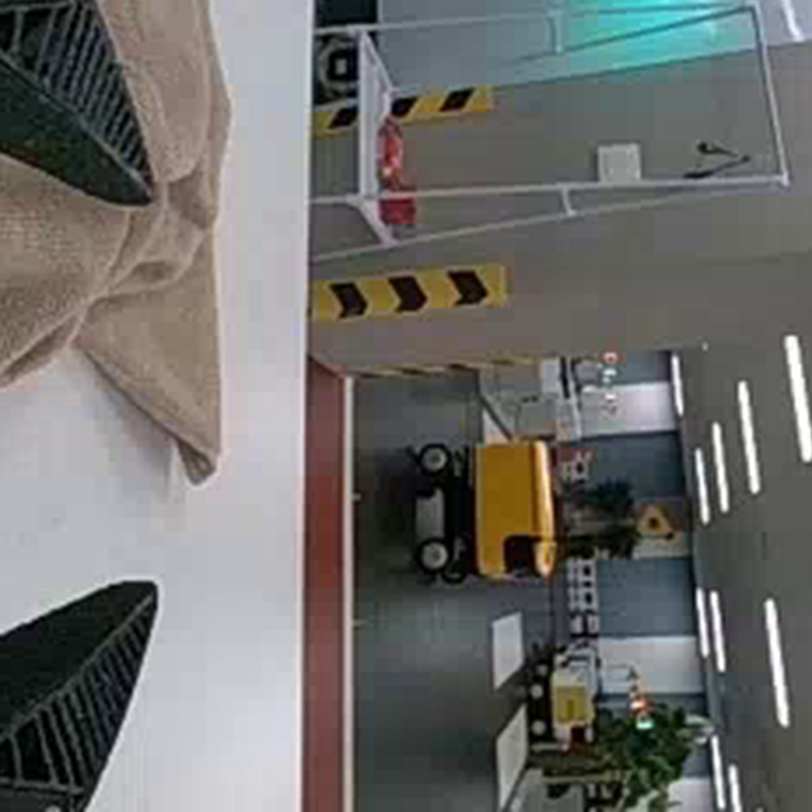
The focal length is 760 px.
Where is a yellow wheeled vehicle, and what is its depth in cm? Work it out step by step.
Position in the image: (488, 512)
Opposite edges: (488, 446), (488, 575)
Size in the image = 575 - 446 = 129 px
Actual size ≈ 70.9 cm
Distance from the camera = focal length * actual size / size in the image = 760 * 70.9 / 129 = 417.7 cm
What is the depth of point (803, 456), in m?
6.343
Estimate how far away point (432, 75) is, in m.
2.484
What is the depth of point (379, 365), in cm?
300.4
